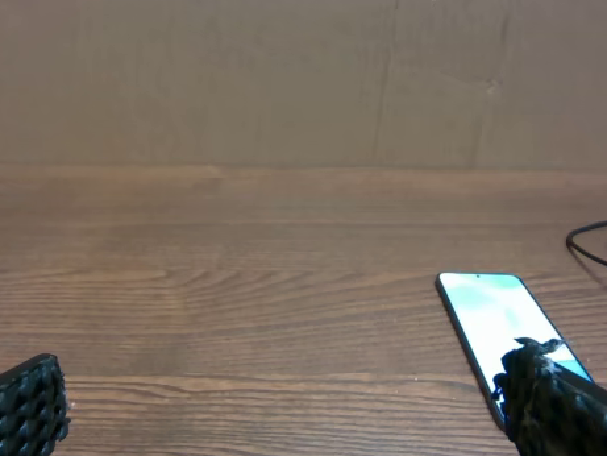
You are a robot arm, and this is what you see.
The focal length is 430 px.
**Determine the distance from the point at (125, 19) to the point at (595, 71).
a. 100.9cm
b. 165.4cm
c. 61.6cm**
c

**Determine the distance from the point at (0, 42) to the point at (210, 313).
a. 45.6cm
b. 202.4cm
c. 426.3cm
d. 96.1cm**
a

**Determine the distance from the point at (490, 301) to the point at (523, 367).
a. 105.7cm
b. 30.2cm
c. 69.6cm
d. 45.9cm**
b

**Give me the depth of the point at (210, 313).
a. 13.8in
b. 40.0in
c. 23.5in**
a

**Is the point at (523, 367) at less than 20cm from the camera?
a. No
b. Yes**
b

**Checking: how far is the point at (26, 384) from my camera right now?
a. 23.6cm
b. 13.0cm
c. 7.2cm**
c

